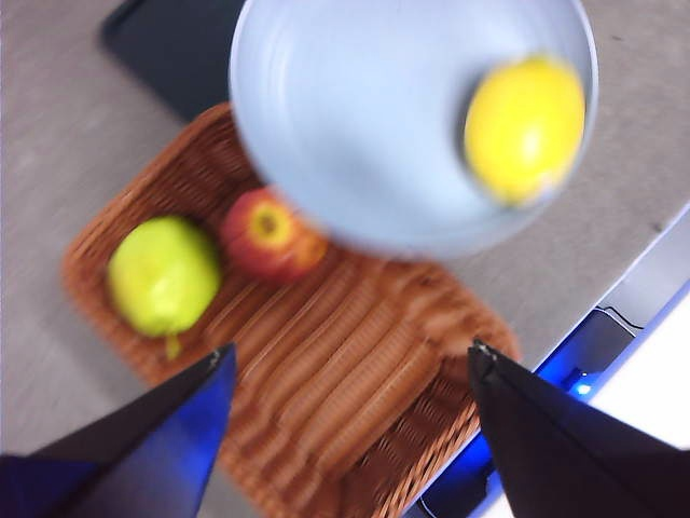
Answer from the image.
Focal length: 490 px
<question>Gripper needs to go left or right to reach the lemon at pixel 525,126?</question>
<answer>The lemon at pixel 525,126 lies to the gripper's right.</answer>
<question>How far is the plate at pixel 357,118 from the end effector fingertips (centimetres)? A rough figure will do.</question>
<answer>Measured from the fingertips, the plate at pixel 357,118 is 18 centimetres away.</answer>
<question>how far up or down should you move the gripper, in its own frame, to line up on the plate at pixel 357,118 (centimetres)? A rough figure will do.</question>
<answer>The gripper's vertical error to the plate at pixel 357,118, expressed in its own frame, is 5 centimetres up.</answer>
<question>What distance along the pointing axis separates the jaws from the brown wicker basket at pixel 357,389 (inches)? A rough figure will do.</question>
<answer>In the pointing direction, the distance still to close between the jaws and the brown wicker basket at pixel 357,389 is 8 inches.</answer>
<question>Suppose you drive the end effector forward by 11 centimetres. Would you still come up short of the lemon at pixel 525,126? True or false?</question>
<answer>true</answer>
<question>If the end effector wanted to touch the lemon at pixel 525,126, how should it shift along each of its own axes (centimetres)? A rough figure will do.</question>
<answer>The TCP reaches the lemon at pixel 525,126 after a tool-frame translation of 9 centimetres to the right, 5 centimetres up and 14 centimetres forward.</answer>
